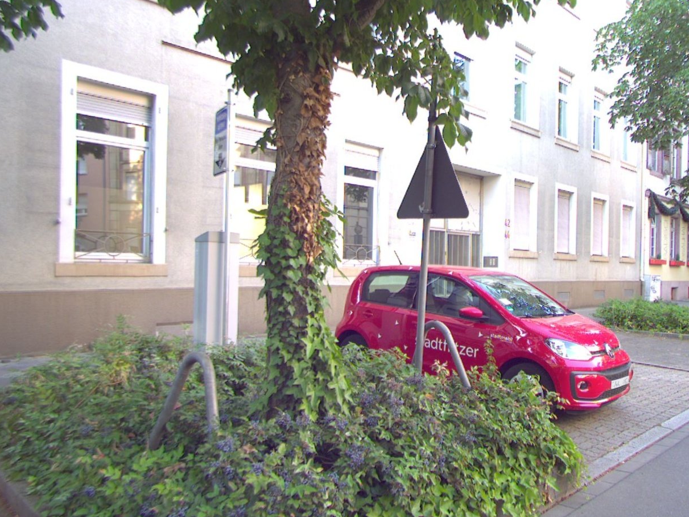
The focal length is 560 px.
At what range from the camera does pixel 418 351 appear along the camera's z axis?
6.34 m

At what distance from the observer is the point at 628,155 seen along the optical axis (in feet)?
69.4

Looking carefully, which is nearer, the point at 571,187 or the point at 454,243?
the point at 454,243

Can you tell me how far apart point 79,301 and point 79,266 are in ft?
1.51

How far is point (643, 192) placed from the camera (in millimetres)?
21224

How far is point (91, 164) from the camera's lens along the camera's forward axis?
16334 mm

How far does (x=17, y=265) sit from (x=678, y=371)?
921cm

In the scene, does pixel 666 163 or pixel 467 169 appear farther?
pixel 666 163

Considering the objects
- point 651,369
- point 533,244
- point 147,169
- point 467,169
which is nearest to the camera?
point 651,369

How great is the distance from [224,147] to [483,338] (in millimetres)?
9306

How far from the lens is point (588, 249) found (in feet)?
59.4

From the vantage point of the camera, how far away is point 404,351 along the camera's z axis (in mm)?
6479

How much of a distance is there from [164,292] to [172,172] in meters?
1.78

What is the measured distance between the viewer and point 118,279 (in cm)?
848

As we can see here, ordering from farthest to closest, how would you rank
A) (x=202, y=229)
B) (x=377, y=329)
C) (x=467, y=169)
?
1. (x=202, y=229)
2. (x=467, y=169)
3. (x=377, y=329)

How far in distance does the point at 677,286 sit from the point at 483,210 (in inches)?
583

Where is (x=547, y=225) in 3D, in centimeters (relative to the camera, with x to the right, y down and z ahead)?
(606, -96, 1633)

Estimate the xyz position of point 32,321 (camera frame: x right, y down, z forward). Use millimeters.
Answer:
(-3997, 789, 7727)

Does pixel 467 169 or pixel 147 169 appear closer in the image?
pixel 147 169

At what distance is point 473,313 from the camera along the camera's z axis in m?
5.74

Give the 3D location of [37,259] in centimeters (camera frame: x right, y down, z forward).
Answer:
(-399, 1, 784)

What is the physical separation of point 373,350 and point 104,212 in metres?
4.54

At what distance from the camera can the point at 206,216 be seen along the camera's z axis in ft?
121
